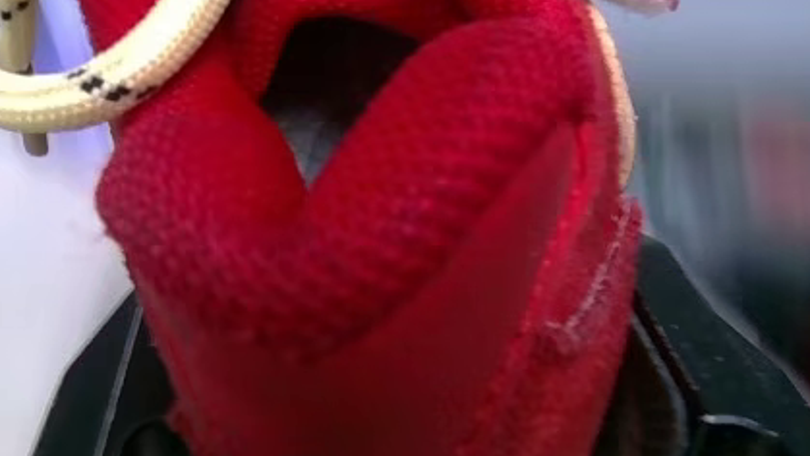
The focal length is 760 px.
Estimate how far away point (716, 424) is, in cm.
6.1
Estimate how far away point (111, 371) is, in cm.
7.2
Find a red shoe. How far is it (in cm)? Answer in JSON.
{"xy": [484, 199], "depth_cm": 5.3}
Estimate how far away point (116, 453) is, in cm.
6.4
